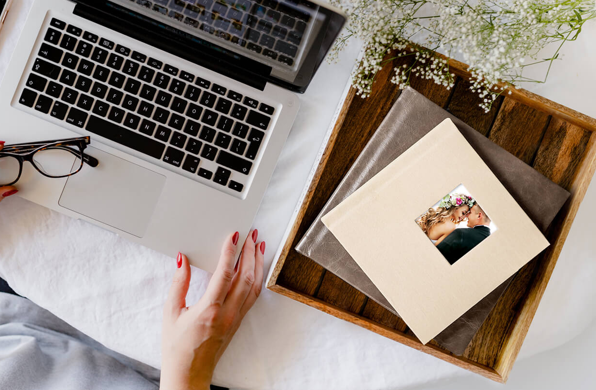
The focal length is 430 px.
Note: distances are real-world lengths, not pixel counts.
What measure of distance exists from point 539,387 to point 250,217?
0.82 metres

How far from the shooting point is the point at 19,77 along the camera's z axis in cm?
66

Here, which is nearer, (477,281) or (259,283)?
(477,281)

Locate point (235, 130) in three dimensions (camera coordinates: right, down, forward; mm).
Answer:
(-97, -100, 671)

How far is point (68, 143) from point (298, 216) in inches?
14.5

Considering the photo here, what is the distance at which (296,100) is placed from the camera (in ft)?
2.23

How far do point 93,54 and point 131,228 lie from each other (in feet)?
0.90

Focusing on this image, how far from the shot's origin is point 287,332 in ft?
2.43

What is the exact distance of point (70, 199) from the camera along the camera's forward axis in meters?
0.68

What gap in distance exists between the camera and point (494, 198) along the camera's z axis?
597mm

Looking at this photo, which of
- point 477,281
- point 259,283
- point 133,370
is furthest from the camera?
point 133,370

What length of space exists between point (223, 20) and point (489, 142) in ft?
1.35

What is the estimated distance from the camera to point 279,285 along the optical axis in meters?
0.64

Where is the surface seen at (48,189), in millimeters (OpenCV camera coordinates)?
(-395, -8, 681)

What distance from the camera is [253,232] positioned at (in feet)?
2.38

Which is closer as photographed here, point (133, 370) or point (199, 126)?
point (199, 126)

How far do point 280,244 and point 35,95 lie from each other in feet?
1.48

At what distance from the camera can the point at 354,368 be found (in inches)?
29.2

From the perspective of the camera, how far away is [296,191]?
2.41 feet

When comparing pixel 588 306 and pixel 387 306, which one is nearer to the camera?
pixel 387 306

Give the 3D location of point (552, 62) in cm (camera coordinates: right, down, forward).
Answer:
(41, -22, 70)

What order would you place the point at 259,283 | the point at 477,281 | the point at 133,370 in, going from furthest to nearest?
the point at 133,370 → the point at 259,283 → the point at 477,281

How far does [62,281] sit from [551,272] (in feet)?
2.56
